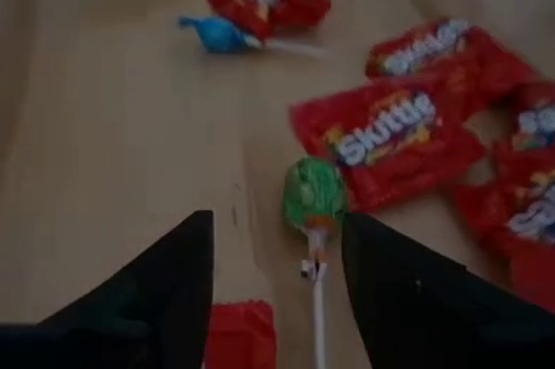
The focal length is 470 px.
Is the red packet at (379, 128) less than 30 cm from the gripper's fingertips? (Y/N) Y
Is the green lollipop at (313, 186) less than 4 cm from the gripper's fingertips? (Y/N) N
